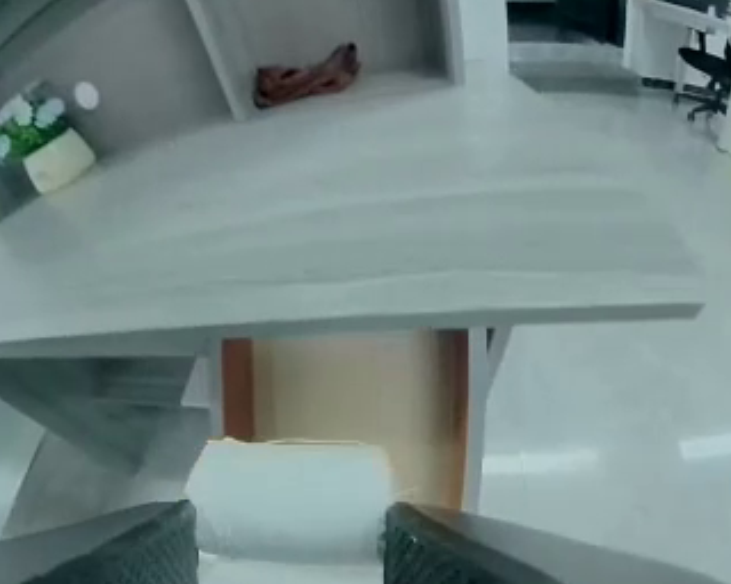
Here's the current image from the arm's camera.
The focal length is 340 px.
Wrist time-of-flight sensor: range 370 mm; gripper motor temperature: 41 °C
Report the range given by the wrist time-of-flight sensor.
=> The wrist time-of-flight sensor gives a range of 370 mm.
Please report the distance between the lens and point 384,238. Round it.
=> 7 inches.
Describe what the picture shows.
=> A gripper holds a white, roll-like object by an open drawer under a pale desk, with a potted plant and a reddish-brown item on top and an office chair in the background.
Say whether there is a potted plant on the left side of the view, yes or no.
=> Yes, there is one.
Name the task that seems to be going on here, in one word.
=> Storing
